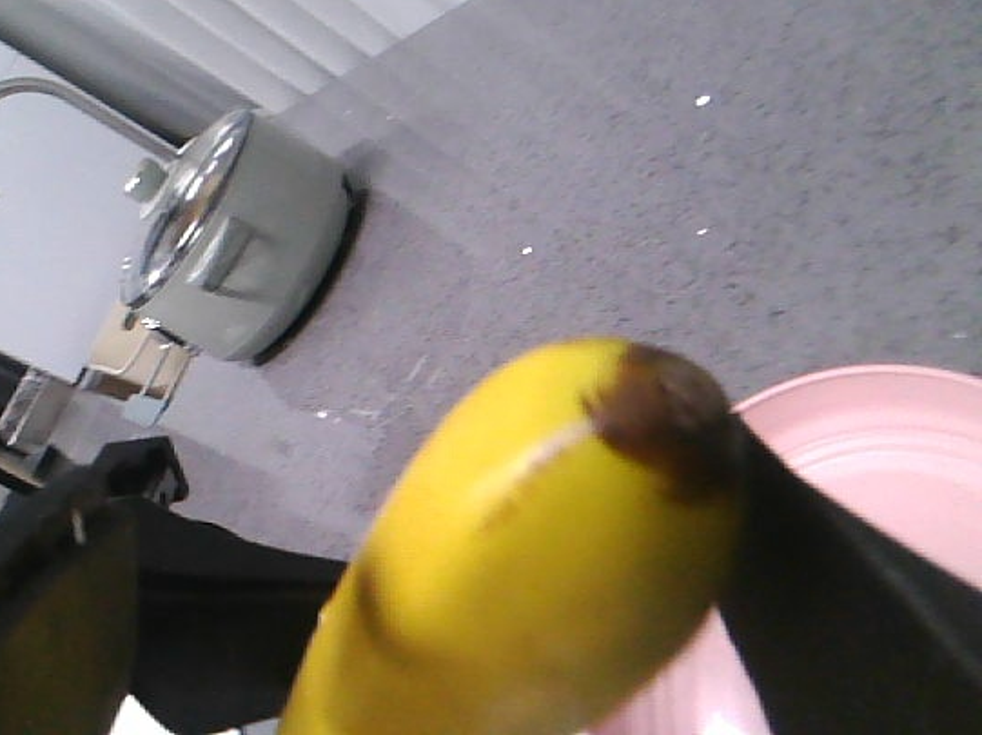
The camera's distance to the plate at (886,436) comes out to 301 mm.
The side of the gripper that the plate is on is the right.
